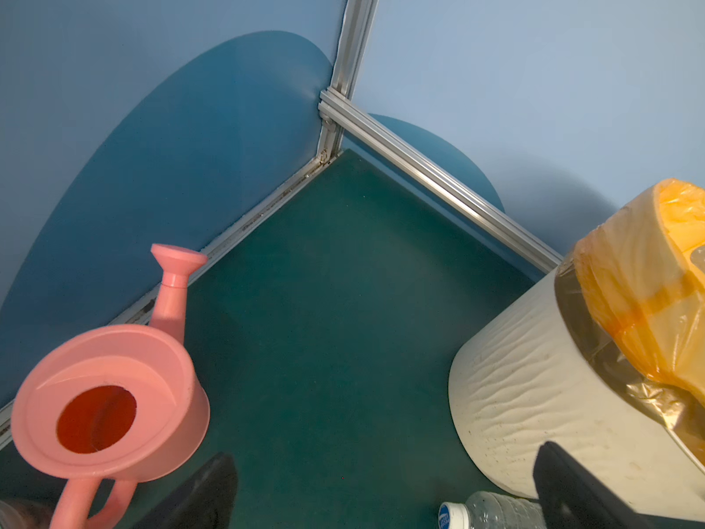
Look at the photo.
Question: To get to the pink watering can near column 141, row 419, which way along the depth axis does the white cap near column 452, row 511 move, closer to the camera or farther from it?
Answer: Closer

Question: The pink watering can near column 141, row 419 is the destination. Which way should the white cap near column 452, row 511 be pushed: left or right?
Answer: Left

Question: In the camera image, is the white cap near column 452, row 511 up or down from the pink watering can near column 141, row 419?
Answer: Down

